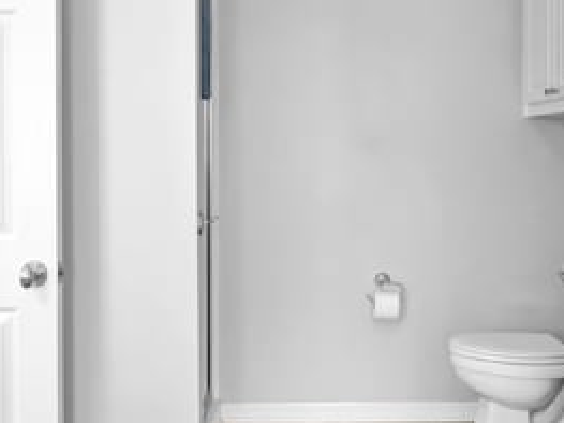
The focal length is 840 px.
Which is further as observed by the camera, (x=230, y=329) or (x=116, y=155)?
(x=230, y=329)

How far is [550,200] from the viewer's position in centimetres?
365

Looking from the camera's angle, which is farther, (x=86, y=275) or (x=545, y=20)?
(x=545, y=20)

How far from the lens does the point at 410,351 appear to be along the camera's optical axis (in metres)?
3.71

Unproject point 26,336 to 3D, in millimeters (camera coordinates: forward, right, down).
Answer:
(2207, -658, 319)

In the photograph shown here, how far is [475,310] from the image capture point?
369 centimetres

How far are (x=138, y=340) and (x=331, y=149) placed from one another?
5.18 feet

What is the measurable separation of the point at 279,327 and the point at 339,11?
140 centimetres

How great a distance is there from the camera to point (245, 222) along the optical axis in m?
3.69

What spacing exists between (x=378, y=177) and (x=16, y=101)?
1.87 m

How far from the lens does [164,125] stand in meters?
2.30

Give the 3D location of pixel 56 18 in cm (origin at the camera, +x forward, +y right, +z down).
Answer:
(214, -58, -50)

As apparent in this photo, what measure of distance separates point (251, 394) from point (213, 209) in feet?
2.73

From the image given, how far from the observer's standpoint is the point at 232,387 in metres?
3.74

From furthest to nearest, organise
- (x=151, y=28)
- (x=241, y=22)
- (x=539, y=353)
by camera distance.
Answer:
1. (x=241, y=22)
2. (x=539, y=353)
3. (x=151, y=28)

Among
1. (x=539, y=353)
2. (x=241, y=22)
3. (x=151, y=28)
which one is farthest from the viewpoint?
(x=241, y=22)

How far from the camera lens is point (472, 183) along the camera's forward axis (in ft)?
12.0

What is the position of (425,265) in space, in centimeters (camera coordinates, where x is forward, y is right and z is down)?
(369, 63, 23)

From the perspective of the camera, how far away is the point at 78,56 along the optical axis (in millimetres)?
2287

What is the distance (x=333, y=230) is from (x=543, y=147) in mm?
989

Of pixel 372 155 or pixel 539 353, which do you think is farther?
pixel 372 155

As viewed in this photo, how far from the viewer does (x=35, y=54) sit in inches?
84.5

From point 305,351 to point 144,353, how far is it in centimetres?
148
